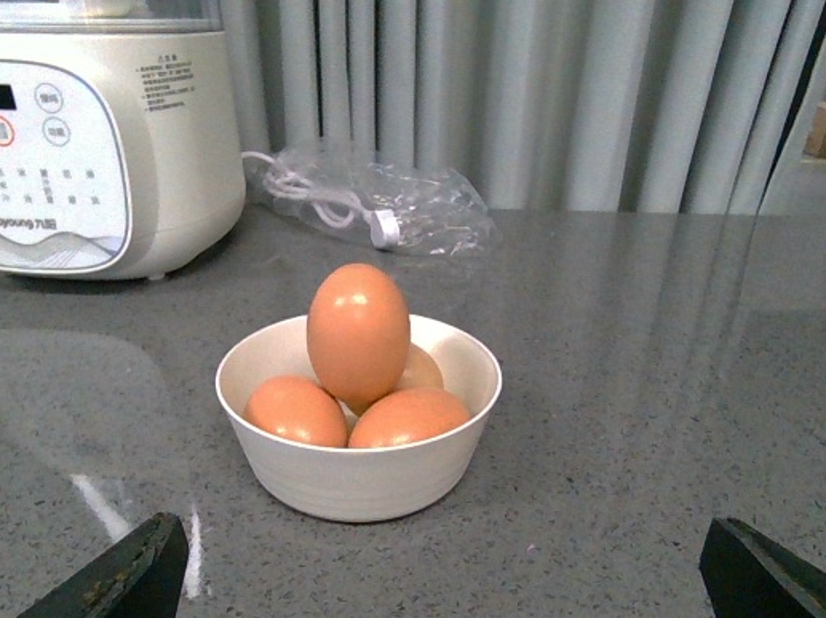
I want a half-size crop that excludes the egg at (286, 406). Which half do I discard, left or right?
Answer: left
If one sentence says the egg at (286, 406) is not left of centre and another says the egg at (286, 406) is not right of centre, which sentence is wrong, the second or the first?
Answer: the first
